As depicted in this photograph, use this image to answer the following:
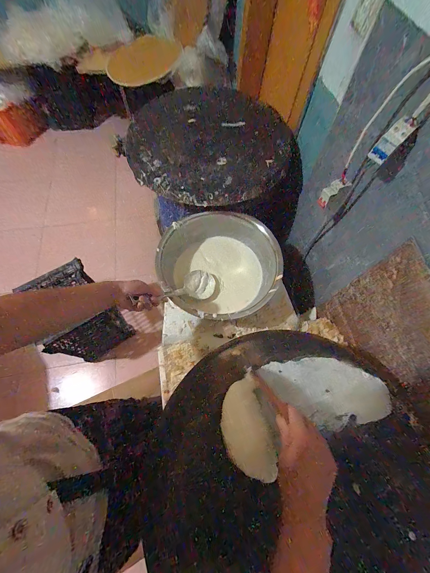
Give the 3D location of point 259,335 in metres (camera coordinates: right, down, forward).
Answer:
(0.099, 0.110, 0.512)

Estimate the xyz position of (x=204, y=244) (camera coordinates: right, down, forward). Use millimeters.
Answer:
(-41, -161, 874)

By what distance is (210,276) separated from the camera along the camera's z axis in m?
0.793

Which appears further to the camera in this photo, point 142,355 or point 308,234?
point 142,355

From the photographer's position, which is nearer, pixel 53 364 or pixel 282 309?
pixel 282 309

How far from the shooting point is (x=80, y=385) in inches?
43.62

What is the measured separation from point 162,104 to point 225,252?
51.0 centimetres

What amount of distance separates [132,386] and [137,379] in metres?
0.037

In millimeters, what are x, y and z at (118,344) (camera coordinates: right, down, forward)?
(-509, 303, 1206)

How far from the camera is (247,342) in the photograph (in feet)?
1.633

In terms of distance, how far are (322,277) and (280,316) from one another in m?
0.209

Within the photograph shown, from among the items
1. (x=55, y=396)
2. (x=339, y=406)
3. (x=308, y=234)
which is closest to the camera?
(x=339, y=406)

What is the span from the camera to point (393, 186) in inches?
23.07

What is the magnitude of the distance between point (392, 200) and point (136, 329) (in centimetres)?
118.8

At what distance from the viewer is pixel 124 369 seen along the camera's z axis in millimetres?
1170

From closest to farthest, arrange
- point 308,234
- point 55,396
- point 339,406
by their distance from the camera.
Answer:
point 339,406
point 308,234
point 55,396

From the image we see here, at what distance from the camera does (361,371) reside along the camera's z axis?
476mm

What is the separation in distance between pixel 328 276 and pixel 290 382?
0.502m

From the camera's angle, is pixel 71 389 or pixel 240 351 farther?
pixel 71 389

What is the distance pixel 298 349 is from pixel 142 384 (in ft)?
3.011

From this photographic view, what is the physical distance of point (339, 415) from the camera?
1.438 ft

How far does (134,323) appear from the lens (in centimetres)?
124.8

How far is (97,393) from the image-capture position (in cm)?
110.8
